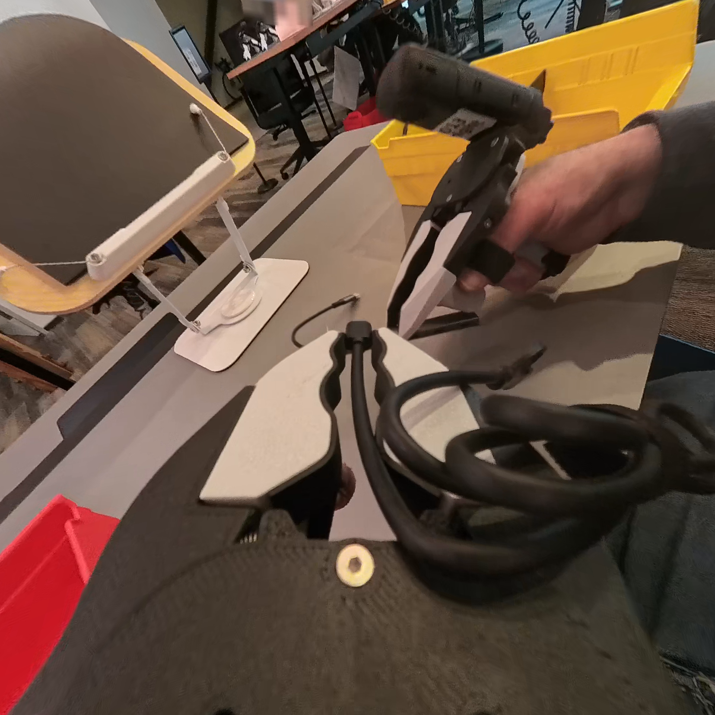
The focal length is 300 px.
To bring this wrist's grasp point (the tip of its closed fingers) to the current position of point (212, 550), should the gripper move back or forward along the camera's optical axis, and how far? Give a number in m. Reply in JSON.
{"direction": "back", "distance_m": 0.088}

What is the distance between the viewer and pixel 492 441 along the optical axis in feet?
0.24

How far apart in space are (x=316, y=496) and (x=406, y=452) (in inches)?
0.94

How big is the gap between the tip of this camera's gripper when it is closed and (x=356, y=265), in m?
0.32

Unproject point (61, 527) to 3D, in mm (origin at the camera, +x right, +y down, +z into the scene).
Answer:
(-226, 130, 229)

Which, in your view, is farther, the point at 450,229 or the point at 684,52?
the point at 684,52

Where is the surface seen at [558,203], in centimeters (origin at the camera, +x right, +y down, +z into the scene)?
(13.4, -10.3, 20.0)

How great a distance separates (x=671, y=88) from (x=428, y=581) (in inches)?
19.77

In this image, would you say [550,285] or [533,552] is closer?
[533,552]

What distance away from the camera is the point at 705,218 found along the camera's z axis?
0.19 metres

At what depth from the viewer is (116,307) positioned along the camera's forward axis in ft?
8.92

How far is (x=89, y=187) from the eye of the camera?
32.4 centimetres

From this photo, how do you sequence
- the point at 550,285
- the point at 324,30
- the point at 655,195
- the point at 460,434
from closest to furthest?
the point at 460,434 < the point at 655,195 < the point at 550,285 < the point at 324,30

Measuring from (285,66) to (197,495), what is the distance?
3379 mm

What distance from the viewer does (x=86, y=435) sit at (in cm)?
44.9

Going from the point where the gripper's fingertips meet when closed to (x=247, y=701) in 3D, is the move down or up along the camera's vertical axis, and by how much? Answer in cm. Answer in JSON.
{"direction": "down", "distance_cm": 5.3}

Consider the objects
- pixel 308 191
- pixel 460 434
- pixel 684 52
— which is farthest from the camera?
pixel 308 191

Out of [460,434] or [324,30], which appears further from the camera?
[324,30]

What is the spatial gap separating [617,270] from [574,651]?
0.34 m

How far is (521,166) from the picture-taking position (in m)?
0.20

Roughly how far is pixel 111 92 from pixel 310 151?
2.46 metres

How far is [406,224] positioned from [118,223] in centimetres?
36.0

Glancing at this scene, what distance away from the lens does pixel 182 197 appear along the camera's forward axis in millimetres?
338

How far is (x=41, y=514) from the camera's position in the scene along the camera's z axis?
221mm

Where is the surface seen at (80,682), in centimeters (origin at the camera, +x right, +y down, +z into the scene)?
(-3.5, 4.1, 3.8)

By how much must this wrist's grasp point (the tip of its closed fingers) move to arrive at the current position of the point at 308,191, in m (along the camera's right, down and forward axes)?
(-0.112, -0.367, 0.541)

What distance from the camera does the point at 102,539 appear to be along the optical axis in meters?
0.21
